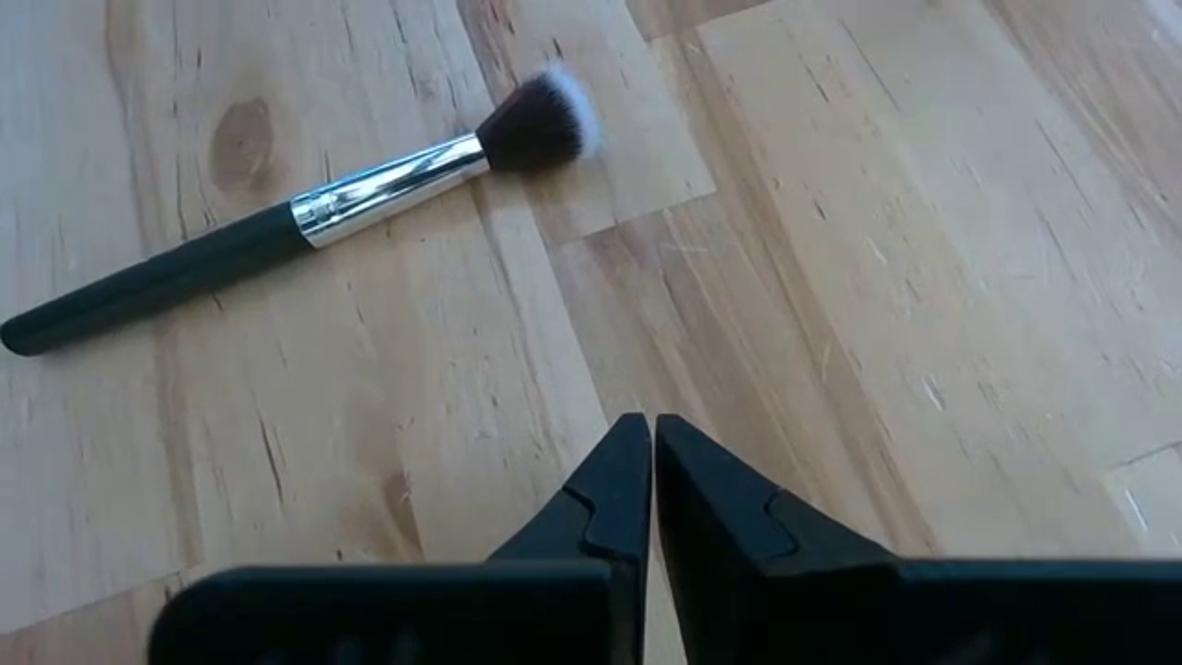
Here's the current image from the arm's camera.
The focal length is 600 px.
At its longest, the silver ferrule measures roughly 4.5 cm.
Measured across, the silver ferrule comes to 1.1 cm.
